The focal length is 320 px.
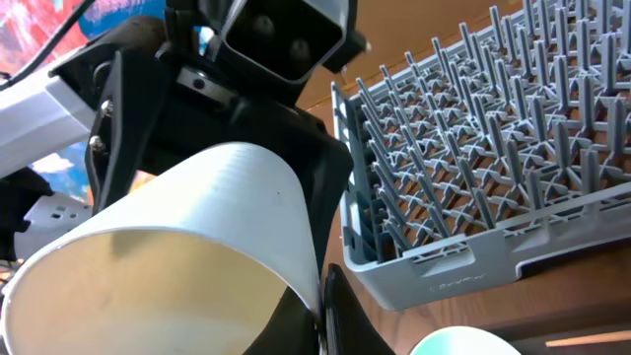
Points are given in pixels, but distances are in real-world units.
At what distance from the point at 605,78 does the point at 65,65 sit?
60.1 cm

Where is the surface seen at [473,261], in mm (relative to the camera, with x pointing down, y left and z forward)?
(90, -169, 334)

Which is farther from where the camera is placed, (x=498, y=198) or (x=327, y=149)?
(x=498, y=198)

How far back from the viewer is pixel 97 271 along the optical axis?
9.9 centimetres

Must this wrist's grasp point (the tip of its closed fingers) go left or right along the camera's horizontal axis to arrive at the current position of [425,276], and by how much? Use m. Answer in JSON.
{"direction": "right", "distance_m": 0.126}

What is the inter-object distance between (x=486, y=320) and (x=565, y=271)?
0.097m

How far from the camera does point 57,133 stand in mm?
241

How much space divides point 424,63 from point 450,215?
379 millimetres

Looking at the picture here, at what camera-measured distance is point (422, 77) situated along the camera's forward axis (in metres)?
0.652

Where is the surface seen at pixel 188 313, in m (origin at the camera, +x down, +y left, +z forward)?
(0.051, 0.046, 0.119)

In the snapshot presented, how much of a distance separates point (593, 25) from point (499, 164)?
0.277m

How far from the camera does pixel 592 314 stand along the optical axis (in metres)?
0.301

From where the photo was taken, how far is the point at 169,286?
0.385 feet

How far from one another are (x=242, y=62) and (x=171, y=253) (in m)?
0.094

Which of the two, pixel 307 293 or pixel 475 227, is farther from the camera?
pixel 475 227

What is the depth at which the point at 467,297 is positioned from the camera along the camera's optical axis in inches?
14.61

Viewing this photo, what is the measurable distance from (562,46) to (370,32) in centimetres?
38.6

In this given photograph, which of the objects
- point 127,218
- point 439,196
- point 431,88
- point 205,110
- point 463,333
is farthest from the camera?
point 431,88

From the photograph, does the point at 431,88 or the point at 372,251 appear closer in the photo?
the point at 372,251

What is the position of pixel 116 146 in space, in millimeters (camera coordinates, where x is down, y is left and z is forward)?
(-11, 74, 120)

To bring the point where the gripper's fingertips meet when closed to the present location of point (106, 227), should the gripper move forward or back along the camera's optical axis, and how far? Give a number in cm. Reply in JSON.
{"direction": "back", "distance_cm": 2.4}

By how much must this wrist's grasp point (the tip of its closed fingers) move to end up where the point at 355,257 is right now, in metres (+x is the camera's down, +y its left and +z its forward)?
(0.063, -0.052, 0.290)

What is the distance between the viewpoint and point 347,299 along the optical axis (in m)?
0.073

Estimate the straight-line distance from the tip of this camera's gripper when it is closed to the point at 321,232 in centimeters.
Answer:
6.3

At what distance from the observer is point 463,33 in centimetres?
59.2

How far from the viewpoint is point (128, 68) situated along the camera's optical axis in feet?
0.425

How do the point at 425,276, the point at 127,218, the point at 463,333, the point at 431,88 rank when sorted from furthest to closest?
1. the point at 431,88
2. the point at 425,276
3. the point at 463,333
4. the point at 127,218
